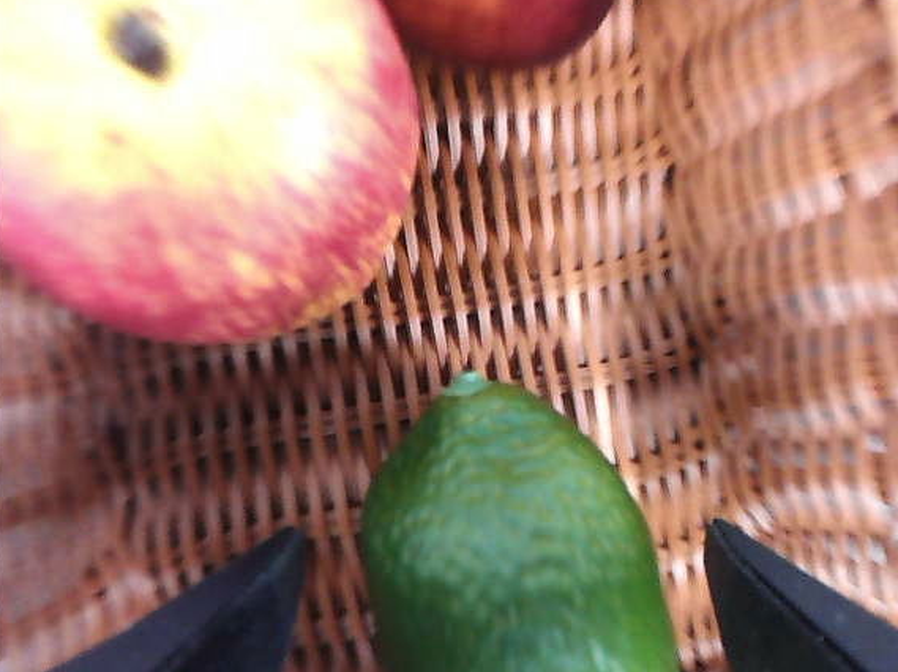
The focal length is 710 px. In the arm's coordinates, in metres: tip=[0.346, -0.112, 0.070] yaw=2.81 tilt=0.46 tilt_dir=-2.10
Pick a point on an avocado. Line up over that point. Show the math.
Avocado: pixel (518, 600)
Where the gripper would land: (513, 543)
Error right in the picture ≈ -0.001 m
Error up in the picture ≈ -0.006 m
Picture right, in the arm's axes = (cos(yaw), sin(yaw)) = (cos(2.81), sin(2.81)) = (-0.946, 0.326)
Picture up, in the arm's axes = (-sin(yaw), cos(yaw)) = (-0.326, -0.946)
Move = error right · picture right + error up · picture up = -0.001 · (-0.946, 0.326) + (-0.006) · (-0.326, -0.946) = (0.003, 0.005) m
New position = tip + move = (0.346, -0.112) + (0.003, 0.005) = (0.349, -0.107) m
Length of the move = √(0.003² + 0.005²) = 0.006 m
Lined up to begin with (within 0.02 m)? 0.006 < 0.02, so yes
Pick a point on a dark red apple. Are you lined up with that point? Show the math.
Dark red apple: pixel (496, 16)
Where the gripper would land: (513, 543)
Error right in the picture ≈ -0.004 m
Error up in the picture ≈ 0.091 m
Picture right, in the arm's axes = (cos(yaw), sin(yaw)) = (cos(2.81), sin(2.81)) = (-0.946, 0.326)
Picture up, in the arm's axes = (-sin(yaw), cos(yaw)) = (-0.326, -0.946)
Move = error right · picture right + error up · picture up = -0.004 · (-0.946, 0.326) + 0.091 · (-0.326, -0.946) = (-0.026, -0.087) m
New position = tip + move = (0.346, -0.112) + (-0.026, -0.087) = (0.320, -0.199) m
Length of the move = √((-0.026)² + (-0.087)²) = 0.091 m
Lined up (within 0.02 m)? 0.091 ≥ 0.02, so no
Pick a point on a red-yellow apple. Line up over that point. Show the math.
Red-yellow apple: pixel (180, 150)
Where the gripper would land: (513, 543)
Error right in the picture ≈ -0.047 m
Error up in the picture ≈ 0.056 m
Picture right, in the arm's axes = (cos(yaw), sin(yaw)) = (cos(2.81), sin(2.81)) = (-0.946, 0.326)
Picture up, in the arm's axes = (-sin(yaw), cos(yaw)) = (-0.326, -0.946)
Move = error right · picture right + error up · picture up = -0.047 · (-0.946, 0.326) + 0.056 · (-0.326, -0.946) = (0.026, -0.068) m
New position = tip + move = (0.346, -0.112) + (0.026, -0.068) = (0.372, -0.180) m
Length of the move = √(0.026² + (-0.068)²) = 0.073 m
Lined up to begin with (within 0.02 m)? 0.073 ≥ 0.02, so no
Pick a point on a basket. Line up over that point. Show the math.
Basket: pixel (780, 308)
Where the gripper would land: (513, 543)
Error right in the picture ≈ 0.057 m
Error up in the picture ≈ 0.045 m
Picture right, in the arm's axes = (cos(yaw), sin(yaw)) = (cos(2.81), sin(2.81)) = (-0.946, 0.326)
Picture up, in the arm's axes = (-sin(yaw), cos(yaw)) = (-0.326, -0.946)
Move = error right · picture right + error up · picture up = 0.057 · (-0.946, 0.326) + 0.045 · (-0.326, -0.946) = (-0.069, -0.024) m
New position = tip + move = (0.346, -0.112) + (-0.069, -0.024) = (0.277, -0.136) m
Length of the move = √((-0.069)² + (-0.024)²) = 0.073 m
Lined up to begin with (within 0.02 m)? 0.073 ≥ 0.02, so no
